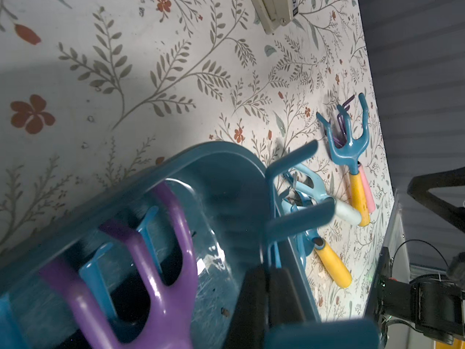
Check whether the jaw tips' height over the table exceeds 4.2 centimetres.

yes

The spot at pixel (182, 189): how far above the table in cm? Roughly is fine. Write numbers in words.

zero centimetres

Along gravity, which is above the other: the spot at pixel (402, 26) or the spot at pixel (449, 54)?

the spot at pixel (449, 54)

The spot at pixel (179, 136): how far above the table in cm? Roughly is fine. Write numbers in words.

zero centimetres

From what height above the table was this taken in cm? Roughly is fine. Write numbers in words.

sixteen centimetres

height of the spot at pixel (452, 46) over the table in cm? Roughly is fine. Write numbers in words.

fifteen centimetres

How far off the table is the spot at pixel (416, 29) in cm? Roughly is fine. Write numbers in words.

nine centimetres

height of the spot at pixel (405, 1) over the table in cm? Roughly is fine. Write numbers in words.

eight centimetres

